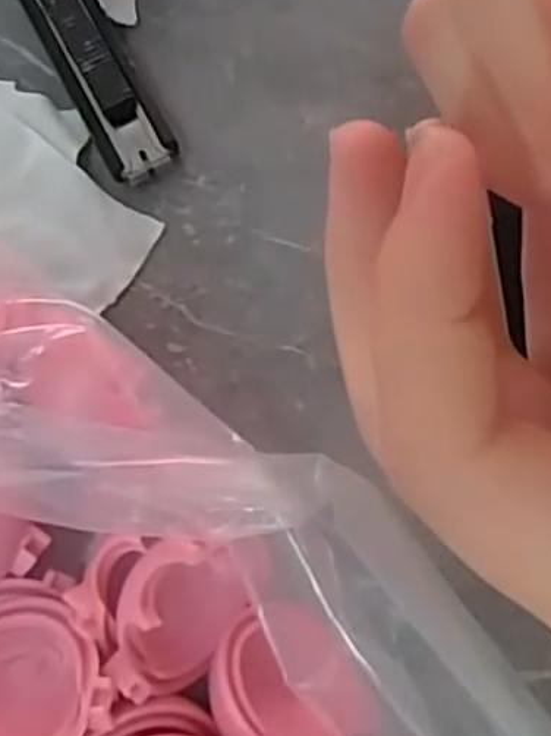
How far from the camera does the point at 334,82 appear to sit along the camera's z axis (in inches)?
7.83

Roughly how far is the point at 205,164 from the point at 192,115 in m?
0.012

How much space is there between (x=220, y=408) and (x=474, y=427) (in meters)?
0.088

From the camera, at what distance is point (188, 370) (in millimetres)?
189

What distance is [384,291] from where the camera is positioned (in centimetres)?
10.8

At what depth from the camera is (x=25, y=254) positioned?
19.0 cm

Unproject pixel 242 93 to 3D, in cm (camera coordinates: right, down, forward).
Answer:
(-0.7, -6.1, 19.8)

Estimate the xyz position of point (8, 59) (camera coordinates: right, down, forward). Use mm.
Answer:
(-60, -69, 201)

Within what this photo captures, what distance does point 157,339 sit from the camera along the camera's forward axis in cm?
19.0

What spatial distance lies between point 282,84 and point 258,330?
0.057 m

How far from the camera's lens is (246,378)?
7.41 inches

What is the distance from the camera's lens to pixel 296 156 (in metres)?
0.196

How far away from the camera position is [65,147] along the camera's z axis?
19.0 cm

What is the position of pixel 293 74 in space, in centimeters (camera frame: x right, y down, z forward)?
(0.4, -6.6, 19.9)

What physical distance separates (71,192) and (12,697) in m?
0.097

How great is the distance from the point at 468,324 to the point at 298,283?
8.7 cm

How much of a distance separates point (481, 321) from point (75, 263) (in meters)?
0.108

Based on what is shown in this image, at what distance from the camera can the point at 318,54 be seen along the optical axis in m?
0.200
